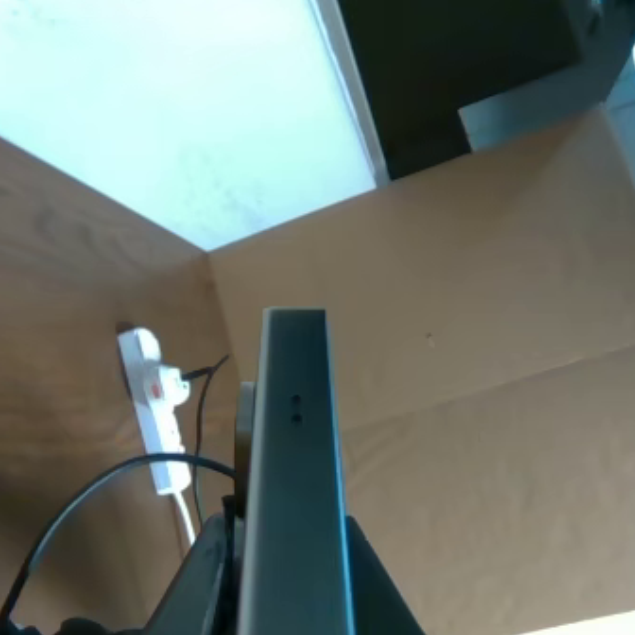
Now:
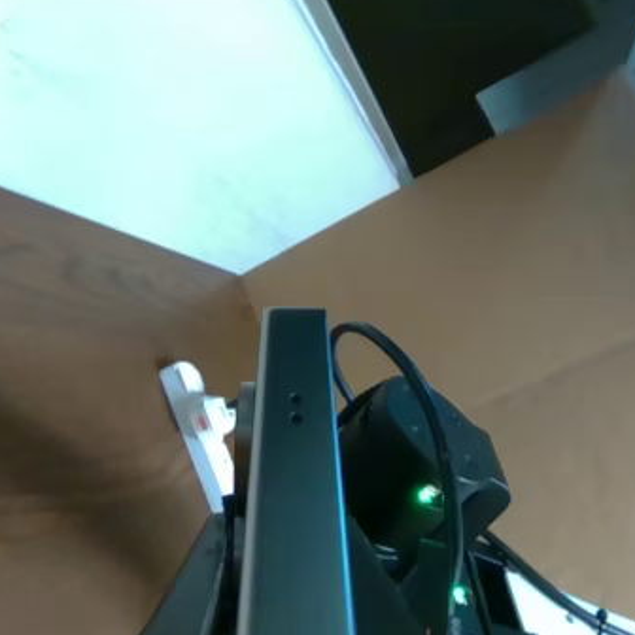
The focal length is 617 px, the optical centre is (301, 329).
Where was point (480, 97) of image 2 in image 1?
[462, 113]
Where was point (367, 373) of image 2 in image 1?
hidden
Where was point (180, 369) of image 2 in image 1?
[139, 335]
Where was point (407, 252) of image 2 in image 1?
[375, 251]
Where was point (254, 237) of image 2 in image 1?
[227, 215]
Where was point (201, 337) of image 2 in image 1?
[163, 307]
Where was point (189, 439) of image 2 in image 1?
[140, 405]
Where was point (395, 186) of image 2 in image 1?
[372, 185]
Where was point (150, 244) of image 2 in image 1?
[123, 208]
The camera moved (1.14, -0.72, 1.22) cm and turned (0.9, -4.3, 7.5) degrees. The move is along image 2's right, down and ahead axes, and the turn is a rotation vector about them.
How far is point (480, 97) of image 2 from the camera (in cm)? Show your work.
Match in image 1: (462, 113)
Lens distortion: small
With the camera's turn undone = (462, 113) rotated by (-0.9, 4.3, -7.5) degrees = (482, 97)
Disparity in x = 482 - 480 = 2 px, too small to triangulate
Depth ~ 112.0 cm
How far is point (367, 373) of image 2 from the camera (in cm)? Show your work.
Match in image 1: hidden, so can't triangulate
Depth ~ 108.3 cm
